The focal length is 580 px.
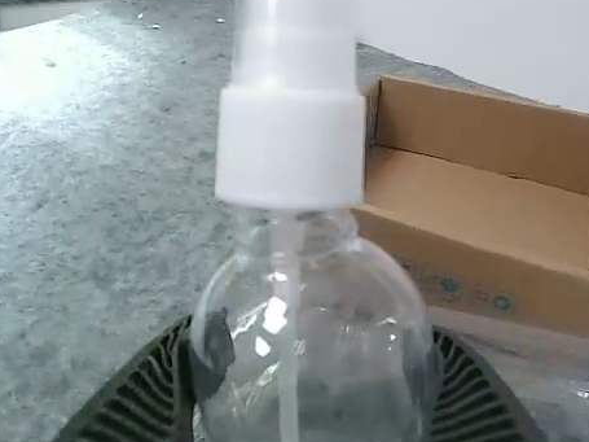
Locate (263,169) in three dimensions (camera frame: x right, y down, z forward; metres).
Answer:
(-0.005, -0.009, 0.097)

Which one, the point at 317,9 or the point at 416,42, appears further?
the point at 416,42

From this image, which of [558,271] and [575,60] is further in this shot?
[575,60]

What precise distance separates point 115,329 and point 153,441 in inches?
7.97

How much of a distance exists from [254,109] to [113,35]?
0.567 meters

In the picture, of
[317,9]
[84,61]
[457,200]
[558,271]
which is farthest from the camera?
[84,61]

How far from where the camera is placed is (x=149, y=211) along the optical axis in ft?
1.183

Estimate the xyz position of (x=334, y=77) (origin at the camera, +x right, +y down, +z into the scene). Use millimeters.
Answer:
(7, -24, 97)

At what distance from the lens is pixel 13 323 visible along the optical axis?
0.293m

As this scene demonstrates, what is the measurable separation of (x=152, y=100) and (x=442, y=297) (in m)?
0.312

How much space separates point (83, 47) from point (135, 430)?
0.553 m

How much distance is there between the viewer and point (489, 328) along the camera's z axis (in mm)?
262

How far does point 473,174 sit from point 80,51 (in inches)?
15.50

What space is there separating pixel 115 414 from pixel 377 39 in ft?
1.873

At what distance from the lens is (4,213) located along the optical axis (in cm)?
36.5

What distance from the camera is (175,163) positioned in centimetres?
40.3

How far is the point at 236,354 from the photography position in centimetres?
10.7

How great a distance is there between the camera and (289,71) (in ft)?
0.312

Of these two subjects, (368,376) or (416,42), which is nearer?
(368,376)

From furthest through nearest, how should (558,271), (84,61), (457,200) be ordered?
(84,61)
(457,200)
(558,271)

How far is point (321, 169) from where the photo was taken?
9.7 centimetres

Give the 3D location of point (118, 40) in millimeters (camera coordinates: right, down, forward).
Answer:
(-177, -182, 596)

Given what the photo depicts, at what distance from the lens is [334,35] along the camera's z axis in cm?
9.6
